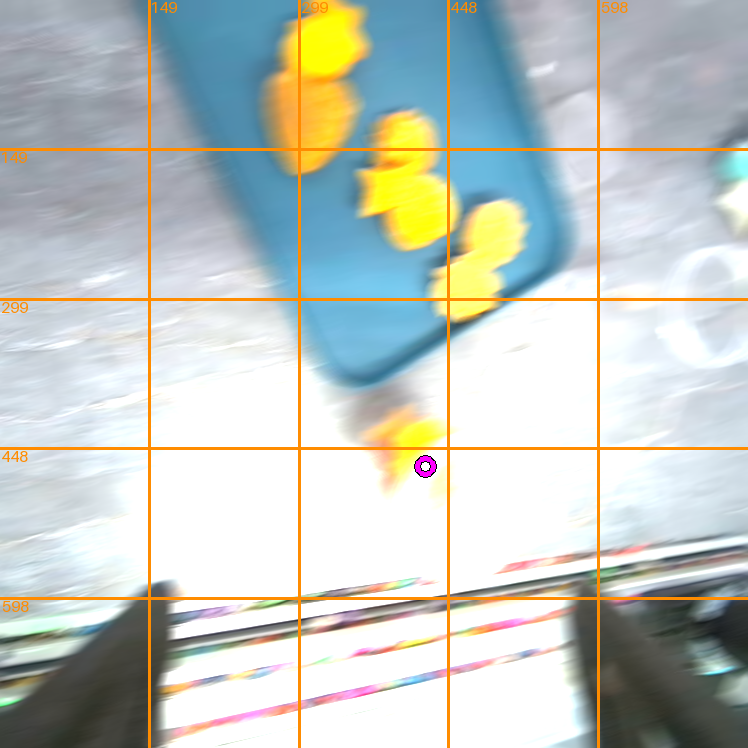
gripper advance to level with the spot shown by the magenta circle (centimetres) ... 8.9
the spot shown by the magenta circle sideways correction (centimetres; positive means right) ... +2.9
